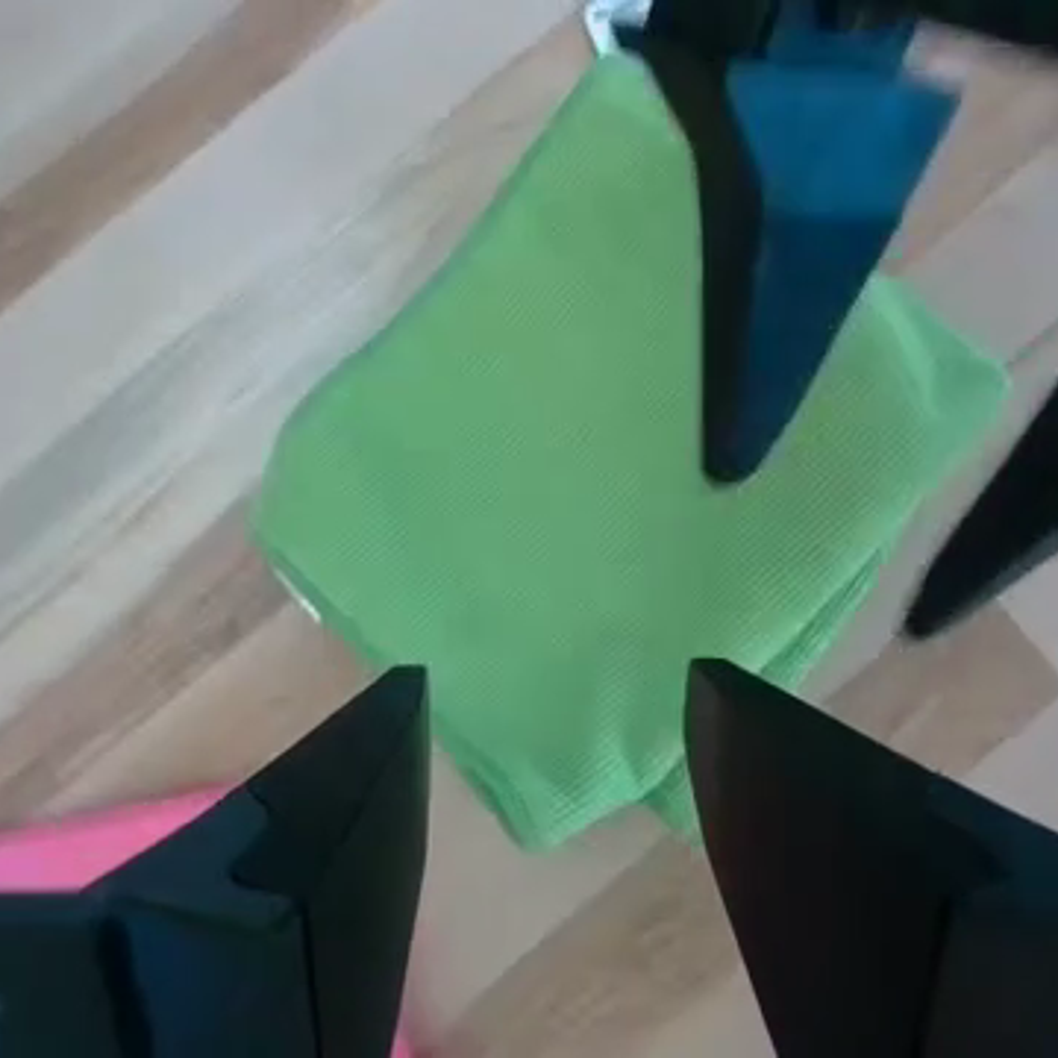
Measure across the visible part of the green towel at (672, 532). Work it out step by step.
Real size ≈ 16.4 cm
Opposite edges: (407, 307), (817, 654)
Size in the image = √((817 − 407)² + (654 − 307)²) = 537 px
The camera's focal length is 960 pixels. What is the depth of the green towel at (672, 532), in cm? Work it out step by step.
Depth = focal length × real size / size in the image = 960 × 16.4 / 537 = 29.3 cm
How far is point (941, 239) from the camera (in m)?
0.301
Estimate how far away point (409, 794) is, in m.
0.089
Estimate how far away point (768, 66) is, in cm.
13.4
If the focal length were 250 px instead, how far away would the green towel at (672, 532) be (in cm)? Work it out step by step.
Depth = focal length × real size / size in the image = 250 × 16.4 / 537 = 7.6 cm
